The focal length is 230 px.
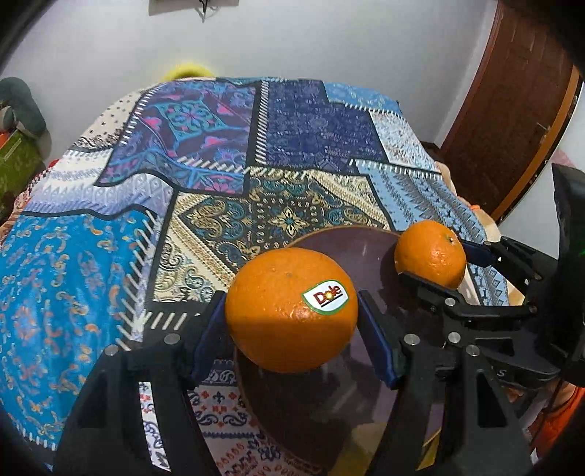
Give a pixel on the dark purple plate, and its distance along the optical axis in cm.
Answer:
(350,252), 18.0 cm

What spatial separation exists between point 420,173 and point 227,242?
0.33m

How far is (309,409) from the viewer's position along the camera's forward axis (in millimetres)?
112

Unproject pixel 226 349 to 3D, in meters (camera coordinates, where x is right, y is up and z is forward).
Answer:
(-0.044, -0.074, 0.129)

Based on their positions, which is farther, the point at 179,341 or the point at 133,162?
the point at 133,162

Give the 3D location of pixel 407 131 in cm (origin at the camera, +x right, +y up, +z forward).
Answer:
(22.3, 20.4, 36.6)

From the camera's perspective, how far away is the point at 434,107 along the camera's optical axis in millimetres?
1388

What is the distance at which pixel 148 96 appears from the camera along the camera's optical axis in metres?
0.25

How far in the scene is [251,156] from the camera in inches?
10.65

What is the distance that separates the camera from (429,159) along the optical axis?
346 mm

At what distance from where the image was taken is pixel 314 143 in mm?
303

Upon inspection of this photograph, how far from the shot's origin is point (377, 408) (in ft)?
0.38

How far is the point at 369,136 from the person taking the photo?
0.34 metres

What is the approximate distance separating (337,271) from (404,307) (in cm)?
10.4

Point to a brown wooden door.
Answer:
(518,105)

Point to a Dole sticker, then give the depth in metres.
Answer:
(327, 296), 0.089 metres

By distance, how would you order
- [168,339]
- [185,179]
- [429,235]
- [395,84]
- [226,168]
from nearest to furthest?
[168,339] → [429,235] → [185,179] → [226,168] → [395,84]

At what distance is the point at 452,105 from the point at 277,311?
2292 millimetres

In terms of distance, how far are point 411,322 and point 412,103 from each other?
5.842 feet

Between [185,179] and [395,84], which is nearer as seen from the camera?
[185,179]
